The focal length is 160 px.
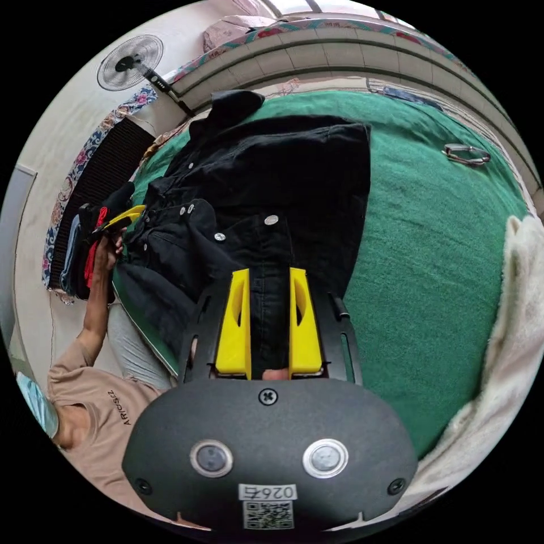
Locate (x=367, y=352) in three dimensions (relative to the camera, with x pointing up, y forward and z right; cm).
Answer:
(-7.9, 13.5, 9.7)

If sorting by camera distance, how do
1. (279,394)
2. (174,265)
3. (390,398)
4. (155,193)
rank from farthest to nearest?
(155,193), (174,265), (390,398), (279,394)

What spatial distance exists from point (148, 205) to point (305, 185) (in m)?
0.464

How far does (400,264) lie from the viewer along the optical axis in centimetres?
13.5

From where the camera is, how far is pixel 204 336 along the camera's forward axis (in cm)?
7.0

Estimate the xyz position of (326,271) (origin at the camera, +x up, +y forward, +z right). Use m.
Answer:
(0.004, 0.157, 0.055)

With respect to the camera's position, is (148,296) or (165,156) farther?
(165,156)

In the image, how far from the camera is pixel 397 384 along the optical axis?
0.375 ft

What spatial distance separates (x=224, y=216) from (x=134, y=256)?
32.3 centimetres

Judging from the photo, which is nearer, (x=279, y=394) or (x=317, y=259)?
(x=279, y=394)

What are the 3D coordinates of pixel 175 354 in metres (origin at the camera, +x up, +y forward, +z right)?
(-0.134, 0.220, -0.166)

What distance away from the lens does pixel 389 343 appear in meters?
0.128

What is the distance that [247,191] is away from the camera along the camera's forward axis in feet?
0.660

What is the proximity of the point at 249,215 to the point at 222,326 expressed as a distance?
0.164 m

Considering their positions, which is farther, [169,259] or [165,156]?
[165,156]

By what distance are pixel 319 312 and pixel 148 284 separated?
1.028 feet

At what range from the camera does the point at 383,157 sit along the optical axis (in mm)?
154

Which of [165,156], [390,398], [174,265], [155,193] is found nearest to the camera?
[390,398]

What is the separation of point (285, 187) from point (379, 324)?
7.41 inches

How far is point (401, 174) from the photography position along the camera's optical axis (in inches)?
5.58

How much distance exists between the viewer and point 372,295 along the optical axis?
143 mm

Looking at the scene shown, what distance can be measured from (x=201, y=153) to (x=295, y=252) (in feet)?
1.215

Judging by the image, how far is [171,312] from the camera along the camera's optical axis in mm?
225
